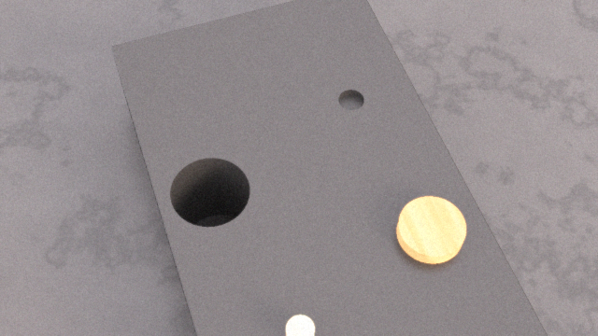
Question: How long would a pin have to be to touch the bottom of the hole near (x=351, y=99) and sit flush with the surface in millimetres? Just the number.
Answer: 4

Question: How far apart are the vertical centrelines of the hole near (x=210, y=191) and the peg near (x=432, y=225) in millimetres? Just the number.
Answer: 96

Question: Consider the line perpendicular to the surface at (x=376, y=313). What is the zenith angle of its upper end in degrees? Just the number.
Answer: 0

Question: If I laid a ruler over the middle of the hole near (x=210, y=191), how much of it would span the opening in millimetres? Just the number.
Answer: 34

